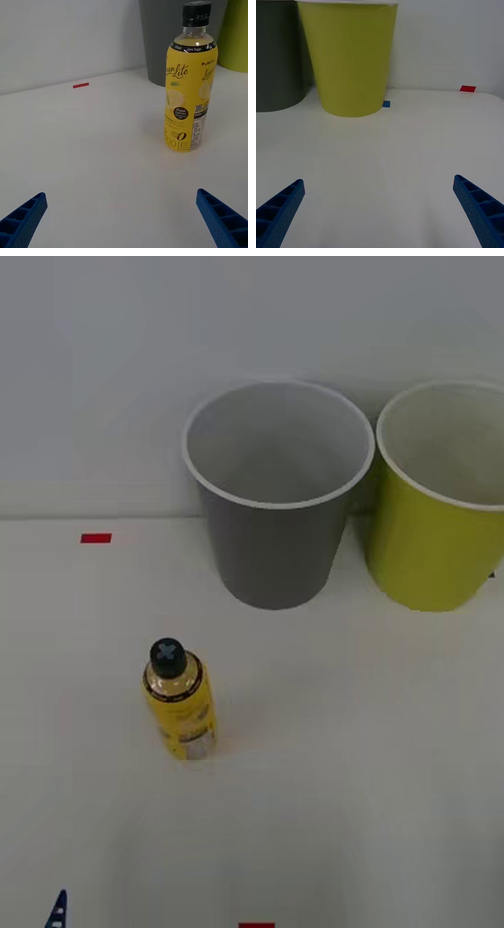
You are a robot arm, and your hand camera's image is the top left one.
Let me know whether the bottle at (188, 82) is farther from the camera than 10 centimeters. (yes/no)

yes

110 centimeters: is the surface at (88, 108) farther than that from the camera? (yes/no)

no

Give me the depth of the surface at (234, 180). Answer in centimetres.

About 27.4 centimeters from the camera.

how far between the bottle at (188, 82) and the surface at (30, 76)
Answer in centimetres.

It's about 49.2 centimeters.

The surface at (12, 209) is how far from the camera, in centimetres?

About 27.5 centimeters.

